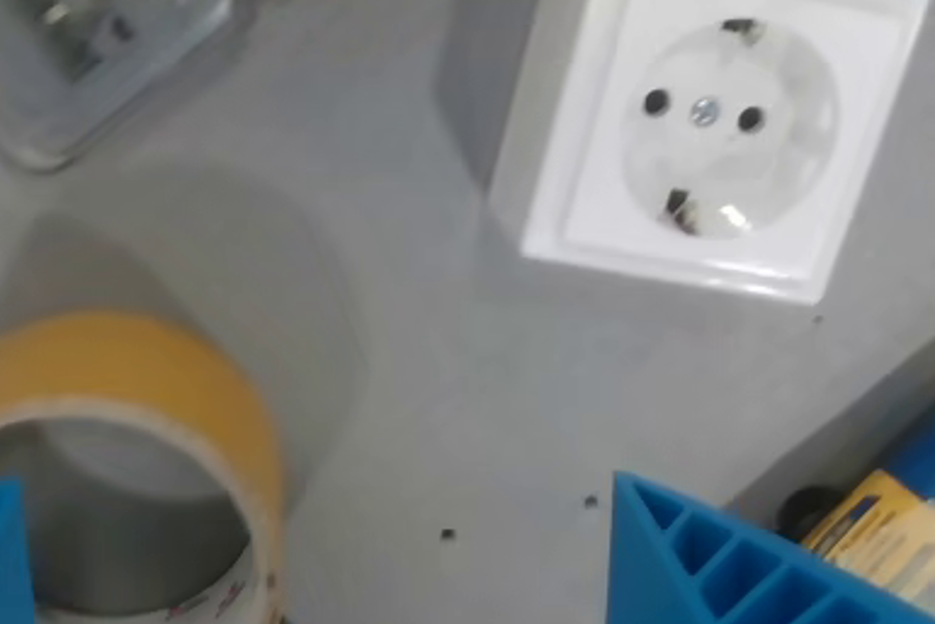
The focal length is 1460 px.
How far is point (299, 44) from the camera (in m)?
0.31
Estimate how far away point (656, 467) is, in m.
0.36
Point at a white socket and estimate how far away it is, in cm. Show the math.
Pixel: (712, 66)
Endpoints: (523, 65), (875, 150)
Size in pixels = sqrt((875 - 523)^2 + (150 - 65)^2) = 362 px
Actual size: about 7.1 cm
Distance = focal length * actual size / size in pixels = 1460 * 7.1 / 362 = 28.6 cm
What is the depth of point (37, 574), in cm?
36.7
